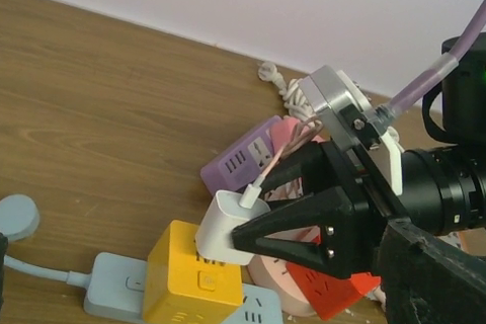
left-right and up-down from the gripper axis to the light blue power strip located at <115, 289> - Left 0.06 meters, down 0.20 meters
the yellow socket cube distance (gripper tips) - 0.20 meters
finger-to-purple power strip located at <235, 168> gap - 0.36 meters
